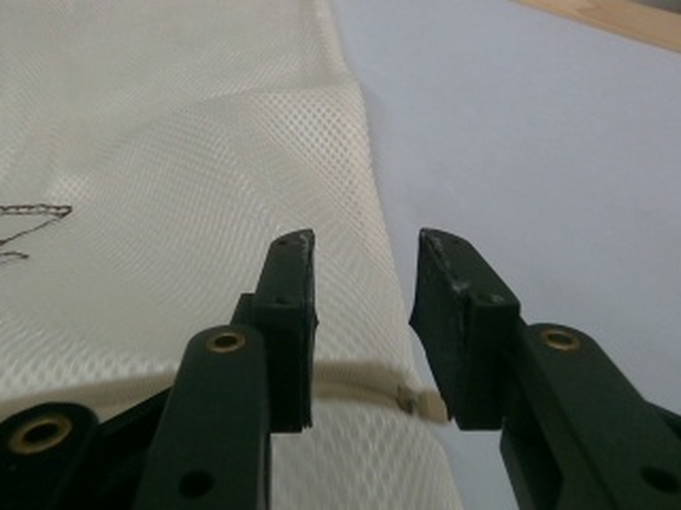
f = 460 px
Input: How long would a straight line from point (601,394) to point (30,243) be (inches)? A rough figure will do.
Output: That's roughly 11 inches.
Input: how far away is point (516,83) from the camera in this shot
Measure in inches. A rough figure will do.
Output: Depth: 11 inches.
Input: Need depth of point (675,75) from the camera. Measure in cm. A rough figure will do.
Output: About 25 centimeters from the camera.
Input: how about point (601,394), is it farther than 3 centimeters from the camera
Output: yes
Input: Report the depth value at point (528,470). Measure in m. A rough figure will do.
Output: About 0.07 meters.
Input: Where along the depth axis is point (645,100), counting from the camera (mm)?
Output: Approximately 245 millimeters.
